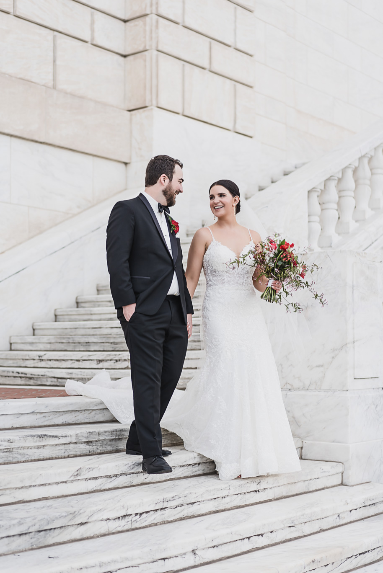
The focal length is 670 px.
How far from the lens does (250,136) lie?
10.6m

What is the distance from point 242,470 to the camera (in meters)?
4.22

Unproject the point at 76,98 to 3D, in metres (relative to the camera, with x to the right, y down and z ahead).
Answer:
(-1.47, -2.41, 8.59)

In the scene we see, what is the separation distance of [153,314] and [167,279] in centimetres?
24

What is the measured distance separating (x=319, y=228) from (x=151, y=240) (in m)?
3.30

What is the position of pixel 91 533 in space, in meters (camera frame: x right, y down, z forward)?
(-0.51, 1.26, 3.41)

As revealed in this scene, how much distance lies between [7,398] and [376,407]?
280 centimetres

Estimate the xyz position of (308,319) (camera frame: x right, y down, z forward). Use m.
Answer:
(0.92, 0.26, 5.27)

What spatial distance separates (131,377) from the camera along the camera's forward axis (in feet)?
12.9

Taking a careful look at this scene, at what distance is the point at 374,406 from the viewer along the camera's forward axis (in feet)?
17.0

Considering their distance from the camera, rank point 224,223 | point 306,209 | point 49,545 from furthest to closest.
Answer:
point 306,209, point 224,223, point 49,545

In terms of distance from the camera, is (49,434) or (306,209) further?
(306,209)

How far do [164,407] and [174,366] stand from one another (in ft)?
0.96

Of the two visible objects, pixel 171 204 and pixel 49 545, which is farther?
pixel 171 204

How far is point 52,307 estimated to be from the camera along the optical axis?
7.54 meters

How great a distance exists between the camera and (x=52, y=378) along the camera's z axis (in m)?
5.83

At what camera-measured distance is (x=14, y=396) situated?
16.5 ft

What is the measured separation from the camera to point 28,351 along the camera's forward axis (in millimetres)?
6727

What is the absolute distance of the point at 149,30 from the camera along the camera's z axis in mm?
9148

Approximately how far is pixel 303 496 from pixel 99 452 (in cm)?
140

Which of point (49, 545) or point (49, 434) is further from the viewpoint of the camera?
point (49, 434)

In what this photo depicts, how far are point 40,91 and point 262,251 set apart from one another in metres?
4.92

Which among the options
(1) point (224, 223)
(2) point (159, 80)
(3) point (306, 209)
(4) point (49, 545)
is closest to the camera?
(4) point (49, 545)
